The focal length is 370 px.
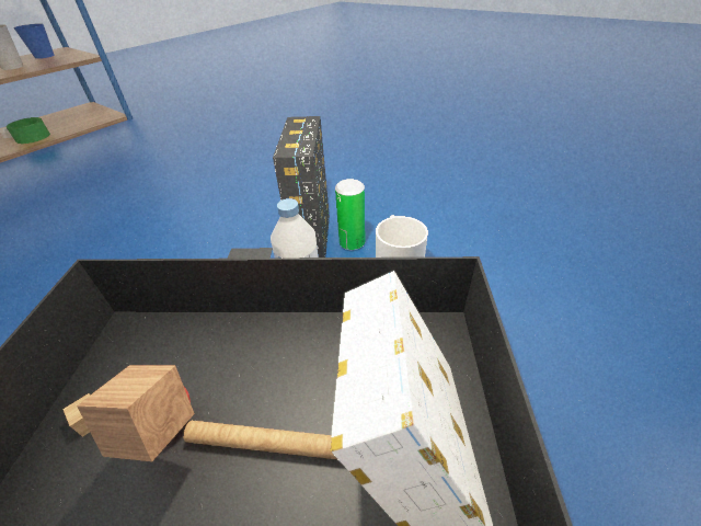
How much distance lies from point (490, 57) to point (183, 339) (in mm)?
1883

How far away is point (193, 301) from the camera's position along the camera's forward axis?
0.61 m

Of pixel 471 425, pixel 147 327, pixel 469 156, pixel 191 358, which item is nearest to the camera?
pixel 471 425

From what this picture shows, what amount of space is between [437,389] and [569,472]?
0.21 m

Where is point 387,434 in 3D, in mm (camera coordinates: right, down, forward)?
(25, 118, 254)

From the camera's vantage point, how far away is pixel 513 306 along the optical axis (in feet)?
2.02

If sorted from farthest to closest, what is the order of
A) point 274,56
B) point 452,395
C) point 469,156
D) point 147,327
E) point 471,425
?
point 274,56 > point 469,156 > point 147,327 > point 471,425 > point 452,395

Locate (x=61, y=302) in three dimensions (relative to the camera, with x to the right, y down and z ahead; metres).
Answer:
(-0.411, 0.057, 0.526)

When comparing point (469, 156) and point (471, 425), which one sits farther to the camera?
point (469, 156)

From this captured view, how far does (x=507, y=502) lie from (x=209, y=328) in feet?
1.55

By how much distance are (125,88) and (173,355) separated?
1.58 metres

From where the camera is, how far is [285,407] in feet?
1.62

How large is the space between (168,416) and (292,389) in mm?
175

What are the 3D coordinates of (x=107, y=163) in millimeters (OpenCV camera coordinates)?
(-705, -288, 1072)

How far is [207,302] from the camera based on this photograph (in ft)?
2.00

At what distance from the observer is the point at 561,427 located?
46.4 centimetres

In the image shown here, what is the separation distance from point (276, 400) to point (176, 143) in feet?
3.21

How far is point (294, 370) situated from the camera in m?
0.54

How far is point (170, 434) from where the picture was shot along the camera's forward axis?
0.38 metres

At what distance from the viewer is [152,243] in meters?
0.78

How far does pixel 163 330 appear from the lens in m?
0.60

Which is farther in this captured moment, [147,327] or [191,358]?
[147,327]

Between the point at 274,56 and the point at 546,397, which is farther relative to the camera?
the point at 274,56
